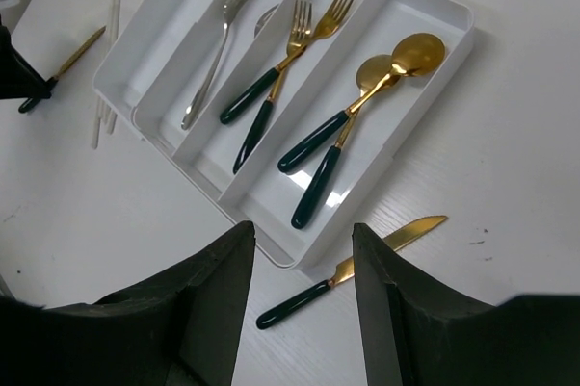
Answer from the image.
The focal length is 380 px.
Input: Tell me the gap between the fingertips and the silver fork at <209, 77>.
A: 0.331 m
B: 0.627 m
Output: A
